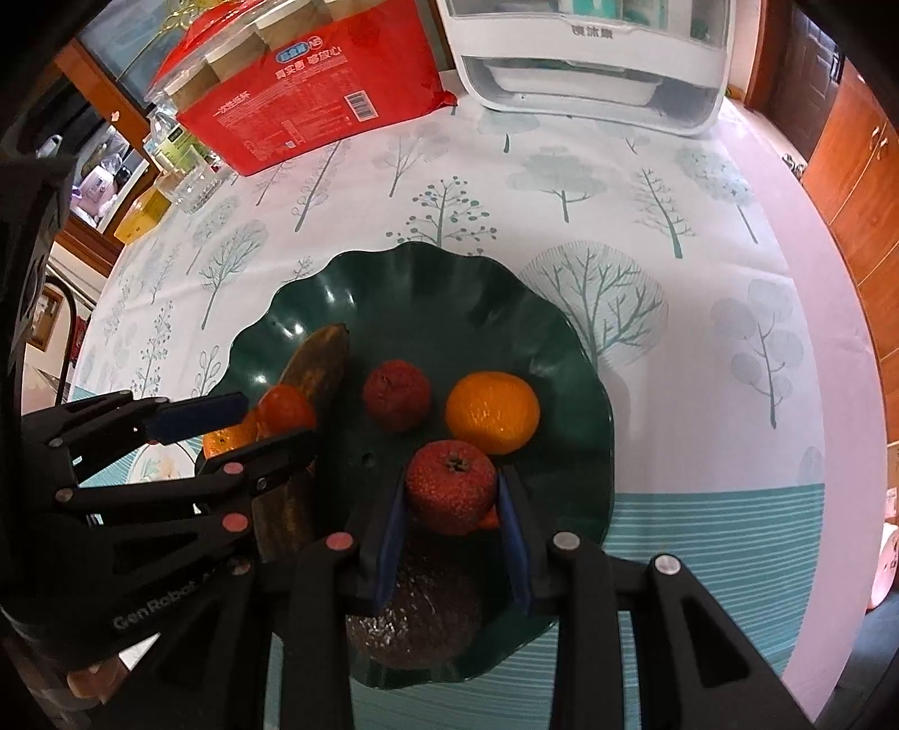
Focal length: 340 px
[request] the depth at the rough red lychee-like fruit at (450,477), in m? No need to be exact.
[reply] 0.11
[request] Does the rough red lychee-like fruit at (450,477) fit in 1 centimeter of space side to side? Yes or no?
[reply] no
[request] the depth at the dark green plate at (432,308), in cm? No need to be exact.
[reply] 18
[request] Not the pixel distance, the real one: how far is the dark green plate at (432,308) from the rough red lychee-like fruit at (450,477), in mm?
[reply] 107
